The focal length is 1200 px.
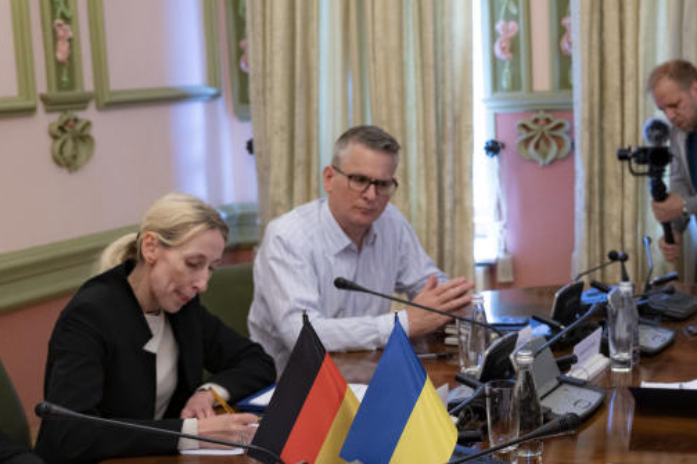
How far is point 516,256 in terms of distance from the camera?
210 inches

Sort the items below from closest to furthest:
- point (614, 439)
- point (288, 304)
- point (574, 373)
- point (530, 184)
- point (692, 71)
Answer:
point (614, 439), point (574, 373), point (288, 304), point (692, 71), point (530, 184)

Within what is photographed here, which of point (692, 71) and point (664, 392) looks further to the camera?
point (692, 71)

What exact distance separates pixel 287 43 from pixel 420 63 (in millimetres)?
617

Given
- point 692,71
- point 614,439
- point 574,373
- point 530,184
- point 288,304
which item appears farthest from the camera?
point 530,184

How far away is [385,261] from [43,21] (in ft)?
5.52

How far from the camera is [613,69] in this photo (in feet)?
15.9

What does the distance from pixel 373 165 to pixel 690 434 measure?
137cm

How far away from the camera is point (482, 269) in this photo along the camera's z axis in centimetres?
539

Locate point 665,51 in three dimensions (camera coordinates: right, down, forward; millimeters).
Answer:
(1267, -717, 4823)

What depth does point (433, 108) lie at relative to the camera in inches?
201

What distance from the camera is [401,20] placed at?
515 centimetres

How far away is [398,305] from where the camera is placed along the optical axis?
3572 mm

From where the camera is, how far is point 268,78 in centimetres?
539

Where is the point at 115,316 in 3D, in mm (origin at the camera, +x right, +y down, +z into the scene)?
(-523, 190, 2678)

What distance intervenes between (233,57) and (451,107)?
3.71 feet

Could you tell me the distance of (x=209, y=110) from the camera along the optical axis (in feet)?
18.2

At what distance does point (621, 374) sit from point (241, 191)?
10.6 feet

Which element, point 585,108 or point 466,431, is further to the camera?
point 585,108

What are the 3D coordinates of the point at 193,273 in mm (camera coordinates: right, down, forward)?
(-355, 95, 2731)

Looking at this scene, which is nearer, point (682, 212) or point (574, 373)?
point (574, 373)

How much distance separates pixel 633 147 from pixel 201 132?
1.94m

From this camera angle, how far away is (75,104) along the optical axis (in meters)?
4.57
